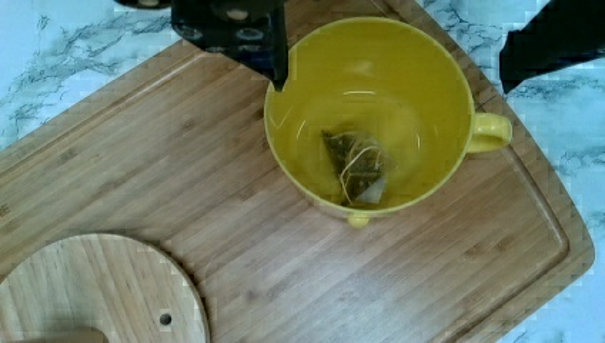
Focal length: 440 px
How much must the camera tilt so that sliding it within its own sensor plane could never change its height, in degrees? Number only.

13

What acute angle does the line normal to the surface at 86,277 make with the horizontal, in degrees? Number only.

90

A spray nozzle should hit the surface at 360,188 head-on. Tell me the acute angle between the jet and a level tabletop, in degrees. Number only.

79

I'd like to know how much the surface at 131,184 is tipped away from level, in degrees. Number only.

1

